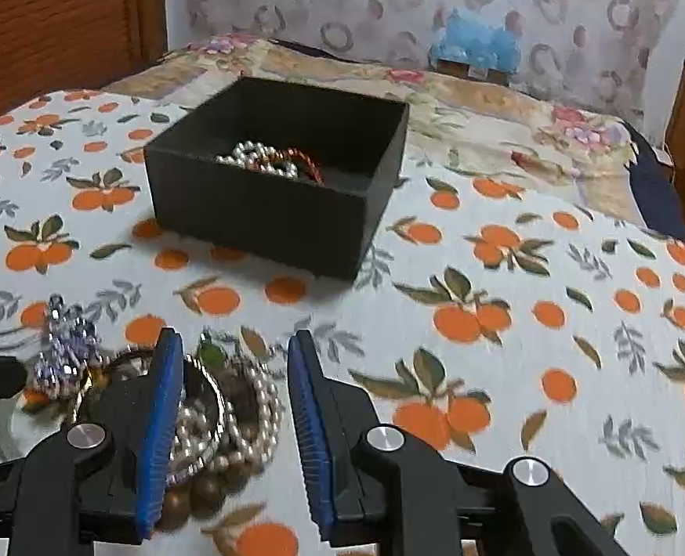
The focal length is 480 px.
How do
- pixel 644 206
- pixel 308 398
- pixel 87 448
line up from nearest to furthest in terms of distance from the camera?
pixel 87 448 → pixel 308 398 → pixel 644 206

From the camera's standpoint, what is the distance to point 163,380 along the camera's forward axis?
0.10 meters

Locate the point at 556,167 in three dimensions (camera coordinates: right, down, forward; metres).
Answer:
(0.511, -0.239, 1.036)

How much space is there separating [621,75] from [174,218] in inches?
83.16

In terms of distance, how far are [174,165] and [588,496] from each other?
0.865 feet

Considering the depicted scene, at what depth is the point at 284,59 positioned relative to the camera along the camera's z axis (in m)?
1.36

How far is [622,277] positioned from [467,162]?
0.75 m

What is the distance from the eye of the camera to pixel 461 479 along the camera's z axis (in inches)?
3.06

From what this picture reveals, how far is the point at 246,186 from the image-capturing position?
23.8cm

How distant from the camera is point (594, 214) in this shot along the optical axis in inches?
13.27

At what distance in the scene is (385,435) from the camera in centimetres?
8.1

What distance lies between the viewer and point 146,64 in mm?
1246

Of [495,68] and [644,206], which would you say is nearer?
[644,206]

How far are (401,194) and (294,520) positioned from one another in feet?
0.75

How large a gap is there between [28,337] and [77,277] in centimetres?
4.9

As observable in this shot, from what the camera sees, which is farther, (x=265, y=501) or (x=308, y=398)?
(x=265, y=501)

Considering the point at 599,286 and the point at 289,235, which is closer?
the point at 289,235

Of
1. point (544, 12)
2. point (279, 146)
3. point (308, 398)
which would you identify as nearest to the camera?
point (308, 398)

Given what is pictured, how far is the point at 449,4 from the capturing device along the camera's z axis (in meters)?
1.80

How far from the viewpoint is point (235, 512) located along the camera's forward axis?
6.46 inches

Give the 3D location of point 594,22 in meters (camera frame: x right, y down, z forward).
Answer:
(1.122, -0.995, 1.620)

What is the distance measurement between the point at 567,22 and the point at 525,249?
191.0 cm

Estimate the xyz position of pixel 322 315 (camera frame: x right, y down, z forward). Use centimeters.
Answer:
(-1.0, 1.9, 24.3)
